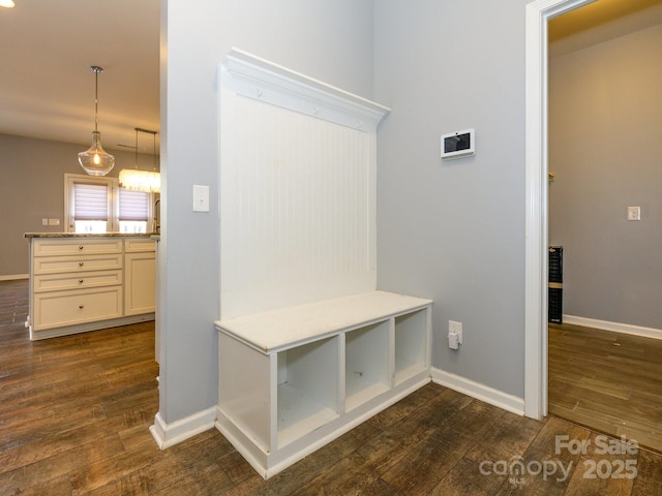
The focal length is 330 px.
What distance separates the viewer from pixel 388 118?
2303 millimetres

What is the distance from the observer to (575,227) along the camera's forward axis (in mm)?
3258

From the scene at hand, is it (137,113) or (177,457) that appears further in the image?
(137,113)

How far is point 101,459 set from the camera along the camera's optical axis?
137 centimetres

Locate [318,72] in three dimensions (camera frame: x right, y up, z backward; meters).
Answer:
(-0.08, 1.10, -2.06)

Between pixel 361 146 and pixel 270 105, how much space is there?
731 millimetres

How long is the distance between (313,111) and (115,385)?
2.07 metres

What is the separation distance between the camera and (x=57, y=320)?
296 centimetres

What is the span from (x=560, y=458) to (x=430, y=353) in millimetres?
816

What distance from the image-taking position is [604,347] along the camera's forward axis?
2605mm

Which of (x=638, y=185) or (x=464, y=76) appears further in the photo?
(x=638, y=185)

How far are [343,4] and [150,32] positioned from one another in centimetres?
176

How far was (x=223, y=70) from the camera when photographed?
1.60 metres

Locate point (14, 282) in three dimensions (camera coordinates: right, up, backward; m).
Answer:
(-5.58, -0.61, -5.83)

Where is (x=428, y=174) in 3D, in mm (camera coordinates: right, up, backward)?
(617, 467, -2082)

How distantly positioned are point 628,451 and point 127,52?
4.57 m

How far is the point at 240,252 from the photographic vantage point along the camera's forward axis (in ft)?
5.53

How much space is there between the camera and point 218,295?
1624 mm

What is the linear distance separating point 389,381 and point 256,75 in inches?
69.3

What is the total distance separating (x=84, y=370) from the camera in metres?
2.25

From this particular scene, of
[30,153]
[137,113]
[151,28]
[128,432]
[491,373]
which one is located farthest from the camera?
[30,153]

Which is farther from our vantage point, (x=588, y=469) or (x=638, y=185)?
(x=638, y=185)

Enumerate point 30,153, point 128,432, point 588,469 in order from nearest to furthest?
1. point 588,469
2. point 128,432
3. point 30,153
